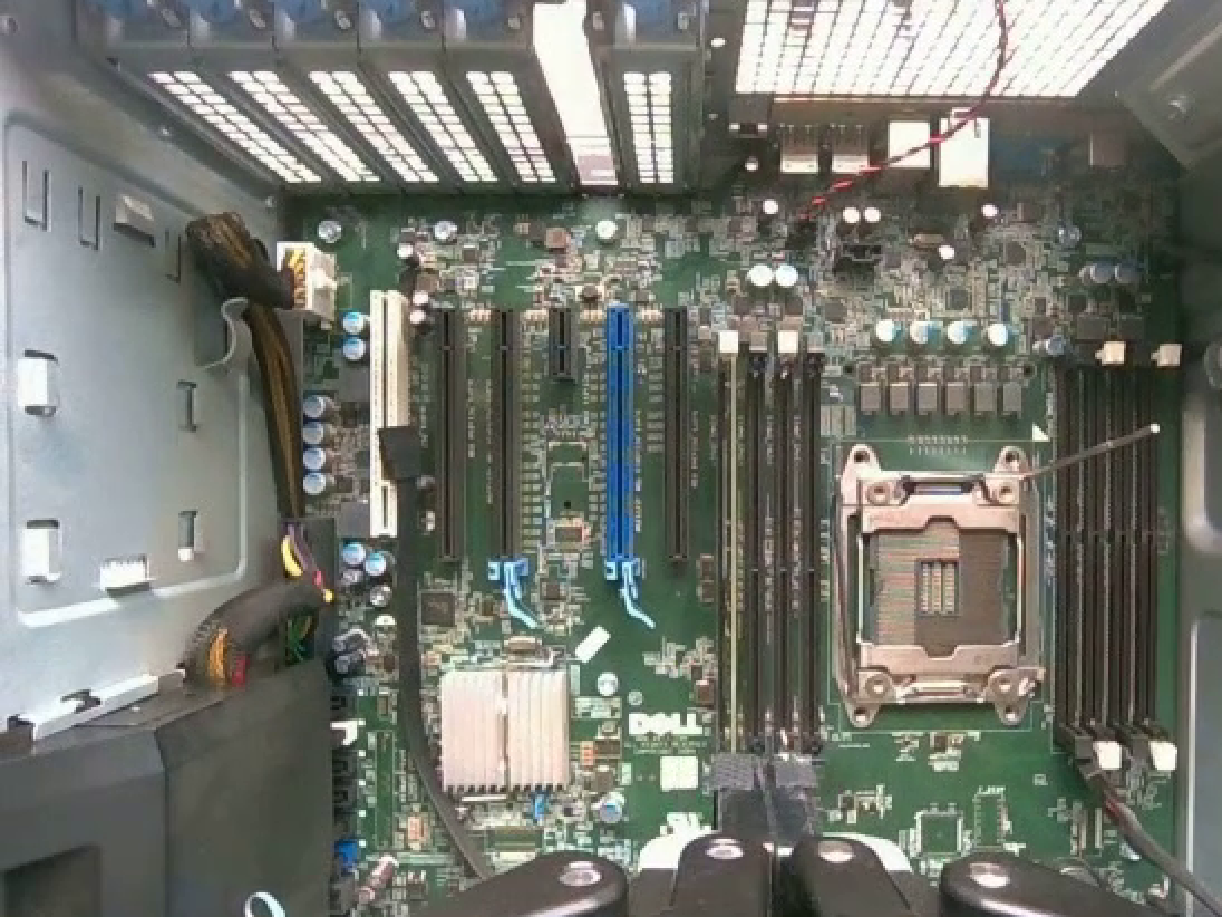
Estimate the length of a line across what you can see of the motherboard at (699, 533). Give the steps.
Physical span ≈ 30.4 cm
Opposite edges: (342, 547), (1173, 516)
Span in pixels = √((1173 − 342)² + (547 − 516)²) = 832 px
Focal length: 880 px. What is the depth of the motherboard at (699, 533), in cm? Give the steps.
Depth = focal length × physical span / span in pixels = 880 × 30.4 / 832 = 32.2 cm
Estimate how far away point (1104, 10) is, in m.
0.232
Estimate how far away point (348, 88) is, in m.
0.231
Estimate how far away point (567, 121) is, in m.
0.256
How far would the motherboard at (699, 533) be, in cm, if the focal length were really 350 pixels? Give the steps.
Depth = focal length × physical span / span in pixels = 350 × 30.4 / 832 = 12.8 cm
